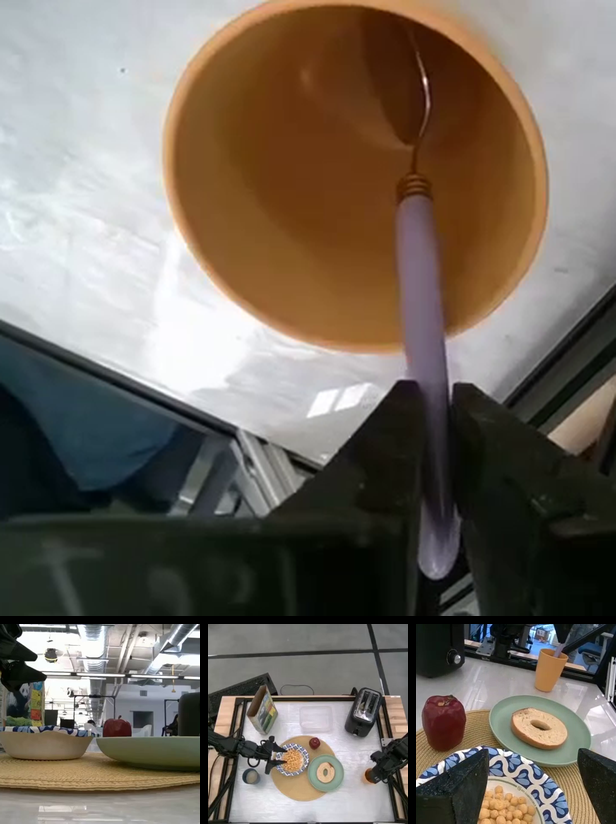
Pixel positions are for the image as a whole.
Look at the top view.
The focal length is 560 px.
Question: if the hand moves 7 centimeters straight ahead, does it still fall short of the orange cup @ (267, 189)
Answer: nope

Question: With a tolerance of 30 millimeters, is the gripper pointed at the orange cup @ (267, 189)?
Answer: nope

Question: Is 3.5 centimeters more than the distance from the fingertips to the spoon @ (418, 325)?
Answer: yep

